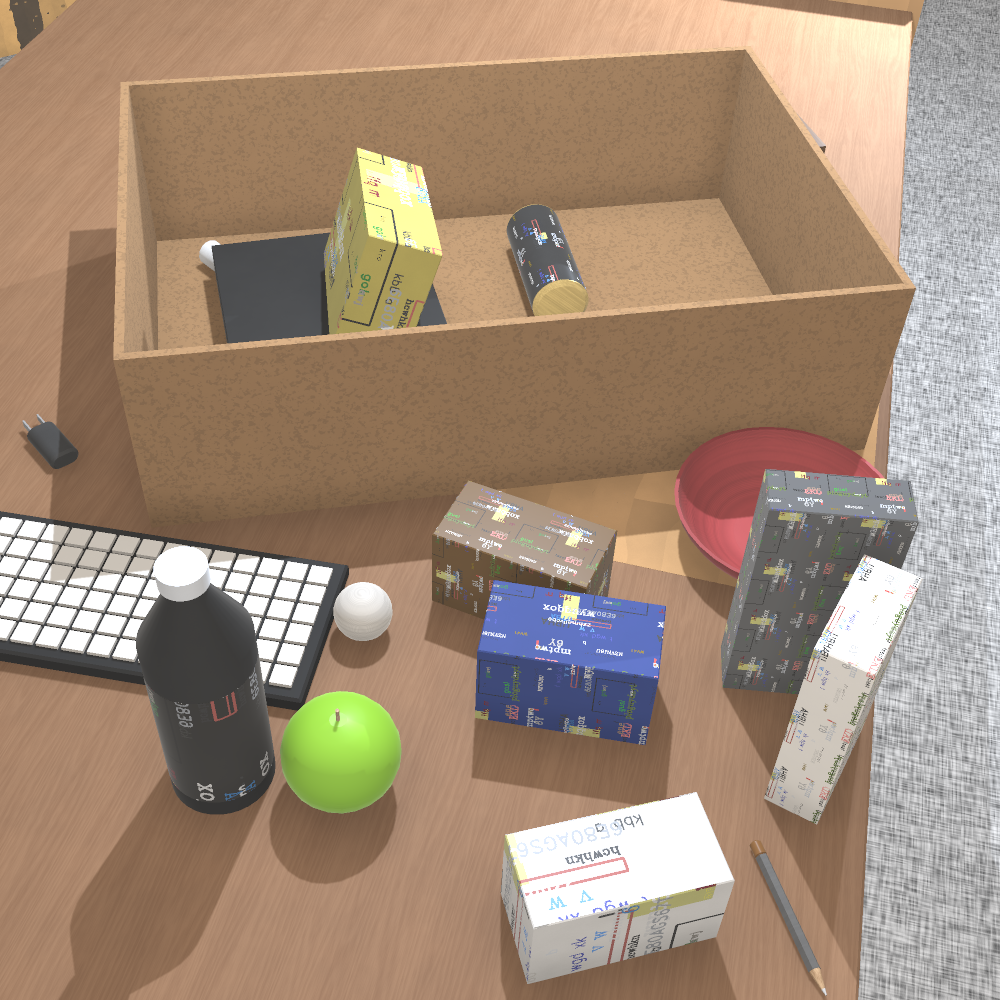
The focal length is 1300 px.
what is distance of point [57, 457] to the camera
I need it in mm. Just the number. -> 1059
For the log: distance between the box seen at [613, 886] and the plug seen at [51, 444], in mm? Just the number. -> 601
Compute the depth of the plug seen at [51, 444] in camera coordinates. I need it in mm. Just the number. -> 1066
